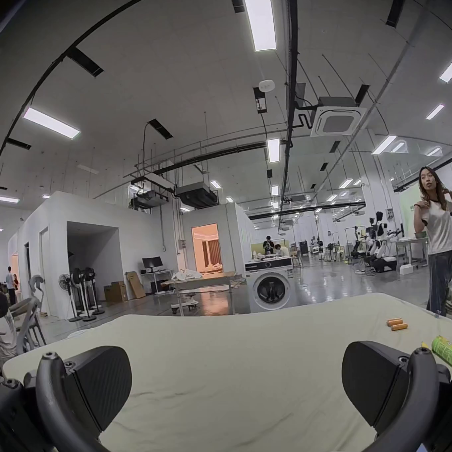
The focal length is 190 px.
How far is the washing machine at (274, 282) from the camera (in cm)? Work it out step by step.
True span ≈ 58.0 cm
Edges: (248, 287), (294, 280)
Apparent span = √((294 − 248)² + (287 − 280)²) = 47 px
Distance = focal length × true span / apparent span = 190 × 58.0 / 47 = 234.5 cm
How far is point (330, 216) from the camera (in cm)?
825.0
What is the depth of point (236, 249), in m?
7.420
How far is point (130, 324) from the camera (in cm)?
112.5
